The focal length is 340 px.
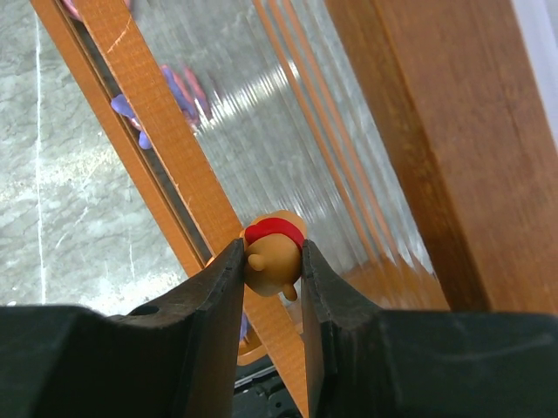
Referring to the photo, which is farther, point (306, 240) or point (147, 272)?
point (147, 272)

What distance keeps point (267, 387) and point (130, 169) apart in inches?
10.17

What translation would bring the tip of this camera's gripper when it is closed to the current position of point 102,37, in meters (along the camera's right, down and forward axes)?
(-0.078, -0.096, 0.005)

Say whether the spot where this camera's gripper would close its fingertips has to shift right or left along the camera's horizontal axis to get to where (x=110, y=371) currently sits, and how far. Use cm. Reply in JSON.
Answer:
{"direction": "left", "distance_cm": 1.6}

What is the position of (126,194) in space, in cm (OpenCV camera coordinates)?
(-14.5, -1.2, 31.1)

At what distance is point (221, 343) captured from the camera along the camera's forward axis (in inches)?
3.51

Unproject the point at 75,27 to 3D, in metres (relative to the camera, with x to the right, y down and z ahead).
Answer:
(-0.167, -0.143, 0.269)

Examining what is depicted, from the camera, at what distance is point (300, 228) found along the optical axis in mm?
161

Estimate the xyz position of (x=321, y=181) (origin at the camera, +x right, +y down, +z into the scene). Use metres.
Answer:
(0.035, -0.026, 0.345)

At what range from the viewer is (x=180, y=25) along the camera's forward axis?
0.302 meters

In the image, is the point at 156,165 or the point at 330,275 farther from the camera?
the point at 156,165

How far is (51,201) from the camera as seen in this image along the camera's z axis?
0.300 metres

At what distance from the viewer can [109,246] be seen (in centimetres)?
31.3

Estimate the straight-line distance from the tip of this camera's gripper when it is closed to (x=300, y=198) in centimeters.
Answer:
19.6

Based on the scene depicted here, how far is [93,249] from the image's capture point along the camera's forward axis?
0.311m

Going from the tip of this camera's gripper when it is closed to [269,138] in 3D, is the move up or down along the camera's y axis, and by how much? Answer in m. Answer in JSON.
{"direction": "up", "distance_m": 0.085}

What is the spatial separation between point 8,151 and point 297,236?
11.31 inches

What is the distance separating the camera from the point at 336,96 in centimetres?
33.7

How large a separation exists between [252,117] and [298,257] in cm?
21.5

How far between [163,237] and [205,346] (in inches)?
10.57

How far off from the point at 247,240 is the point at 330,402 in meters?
0.089

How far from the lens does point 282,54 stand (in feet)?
1.053

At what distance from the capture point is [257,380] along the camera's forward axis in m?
0.360

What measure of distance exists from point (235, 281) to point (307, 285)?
2.6 cm

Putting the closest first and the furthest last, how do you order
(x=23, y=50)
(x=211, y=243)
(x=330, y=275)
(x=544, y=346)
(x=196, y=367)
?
(x=544, y=346) → (x=196, y=367) → (x=330, y=275) → (x=211, y=243) → (x=23, y=50)

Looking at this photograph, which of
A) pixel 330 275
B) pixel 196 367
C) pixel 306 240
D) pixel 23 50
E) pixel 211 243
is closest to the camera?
pixel 196 367

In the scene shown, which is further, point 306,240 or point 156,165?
point 156,165
